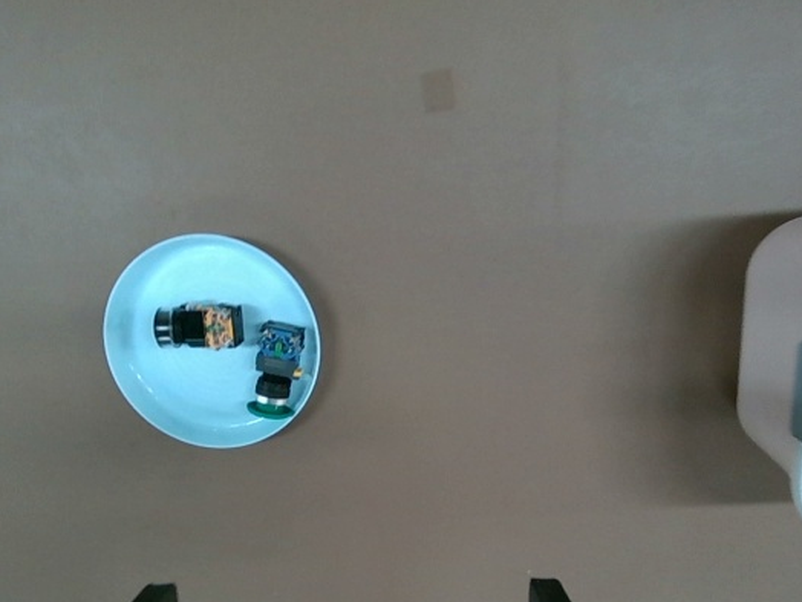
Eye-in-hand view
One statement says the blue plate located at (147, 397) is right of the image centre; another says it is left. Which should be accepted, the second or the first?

the second

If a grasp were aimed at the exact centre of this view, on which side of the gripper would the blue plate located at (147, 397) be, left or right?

left

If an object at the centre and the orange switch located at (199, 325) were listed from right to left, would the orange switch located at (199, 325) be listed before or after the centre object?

after

